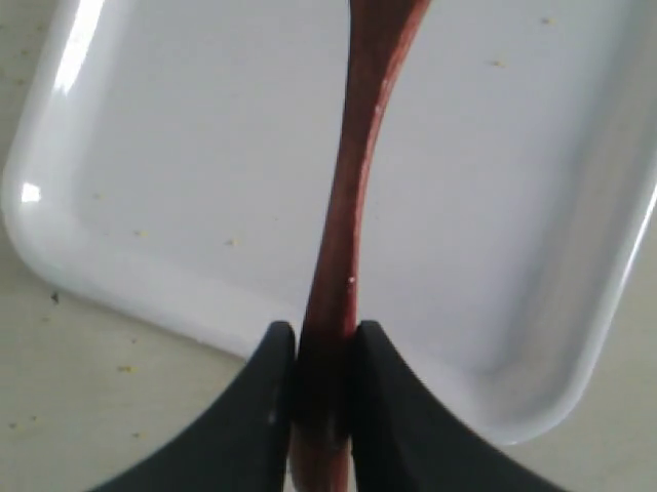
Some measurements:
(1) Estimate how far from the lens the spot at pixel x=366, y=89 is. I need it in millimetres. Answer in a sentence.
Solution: I'd estimate 104 millimetres.
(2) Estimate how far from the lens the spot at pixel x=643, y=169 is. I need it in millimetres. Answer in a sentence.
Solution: I'd estimate 157 millimetres.
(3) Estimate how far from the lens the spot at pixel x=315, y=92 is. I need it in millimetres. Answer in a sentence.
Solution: I'd estimate 170 millimetres.
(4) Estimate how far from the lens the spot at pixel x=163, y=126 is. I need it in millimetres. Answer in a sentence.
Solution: I'd estimate 173 millimetres.
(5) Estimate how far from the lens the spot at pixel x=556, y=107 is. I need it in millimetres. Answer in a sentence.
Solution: I'd estimate 166 millimetres.
